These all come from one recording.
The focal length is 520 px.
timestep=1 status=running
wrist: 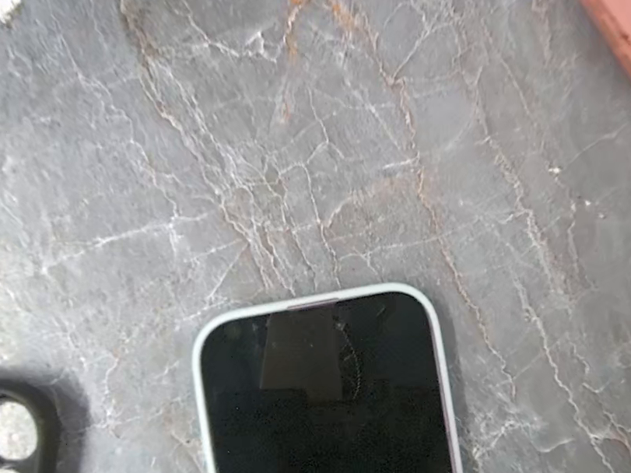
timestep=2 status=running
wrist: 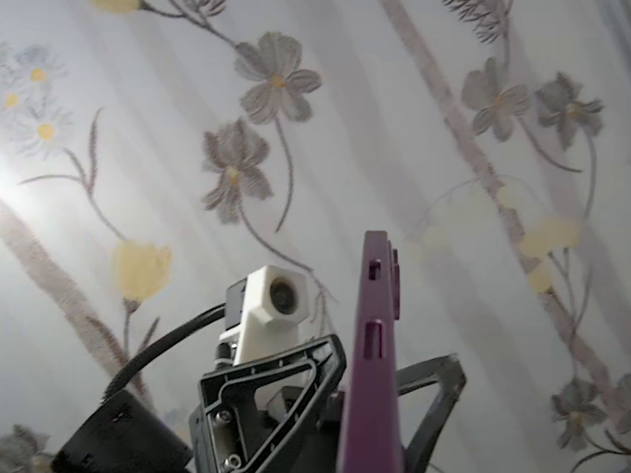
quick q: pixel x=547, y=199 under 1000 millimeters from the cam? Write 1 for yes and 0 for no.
1
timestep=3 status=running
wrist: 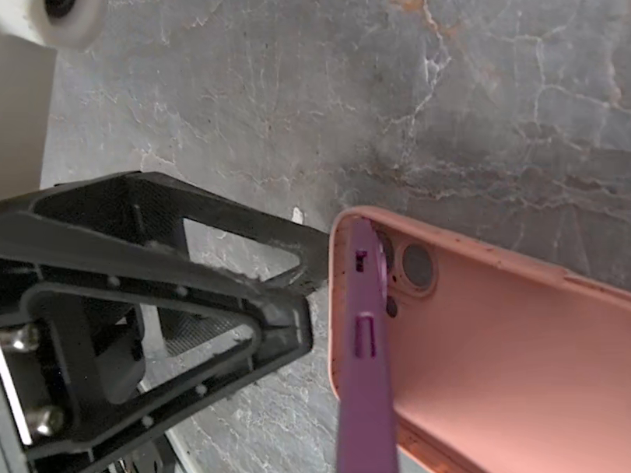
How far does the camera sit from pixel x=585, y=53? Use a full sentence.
From where the picture was taken, pixel x=585, y=53 is about 122 millimeters away.
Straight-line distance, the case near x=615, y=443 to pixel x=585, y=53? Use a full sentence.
Pixel x=585, y=53 lies at a distance from the case near x=615, y=443 of about 89 millimeters.
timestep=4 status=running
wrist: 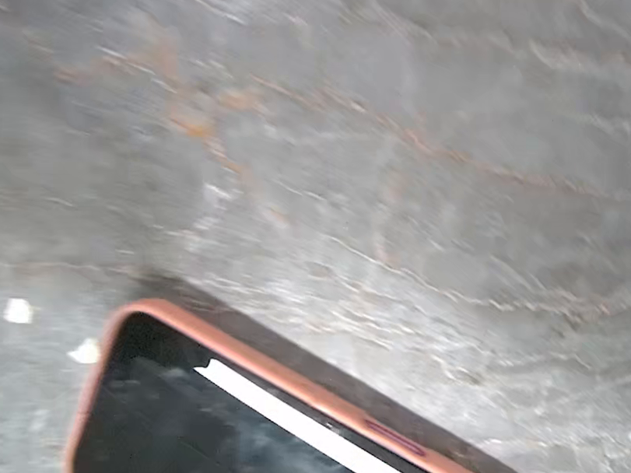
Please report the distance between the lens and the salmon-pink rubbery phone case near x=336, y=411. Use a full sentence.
In this image, the depth of the salmon-pink rubbery phone case near x=336, y=411 is roughly 161 millimeters.
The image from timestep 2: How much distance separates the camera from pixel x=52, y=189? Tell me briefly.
The depth of pixel x=52, y=189 is 687 millimeters.
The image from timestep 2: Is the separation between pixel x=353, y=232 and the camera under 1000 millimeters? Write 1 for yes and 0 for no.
1
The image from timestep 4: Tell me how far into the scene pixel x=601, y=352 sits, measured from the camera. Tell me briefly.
Along the camera's viewing axis, pixel x=601, y=352 is 145 millimeters out.
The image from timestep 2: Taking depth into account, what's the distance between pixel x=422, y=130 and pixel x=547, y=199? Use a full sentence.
Taking depth into account, pixel x=422, y=130 and pixel x=547, y=199 are 201 millimeters apart.
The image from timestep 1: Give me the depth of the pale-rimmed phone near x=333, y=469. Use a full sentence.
The camera sees the pale-rimmed phone near x=333, y=469 at a depth of 158 millimeters.
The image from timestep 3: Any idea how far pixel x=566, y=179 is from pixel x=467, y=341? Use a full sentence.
The segment joining pixel x=566, y=179 and pixel x=467, y=341 has a length of 52 millimeters.
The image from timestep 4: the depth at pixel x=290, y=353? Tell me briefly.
From the lens, pixel x=290, y=353 is about 175 millimeters away.
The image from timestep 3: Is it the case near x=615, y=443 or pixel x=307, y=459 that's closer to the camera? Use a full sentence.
The case near x=615, y=443 and pixel x=307, y=459 differ in depth, and the closer of them is the case near x=615, y=443.
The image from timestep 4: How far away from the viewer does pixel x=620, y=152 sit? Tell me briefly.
The camera is separated from pixel x=620, y=152 by 141 millimeters.
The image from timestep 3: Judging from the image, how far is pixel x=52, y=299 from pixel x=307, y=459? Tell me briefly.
distance from pixel x=52, y=299 to pixel x=307, y=459 is roughly 150 millimeters
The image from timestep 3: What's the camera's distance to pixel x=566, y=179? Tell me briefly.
Pixel x=566, y=179 lies at roughly 129 millimeters from the camera.
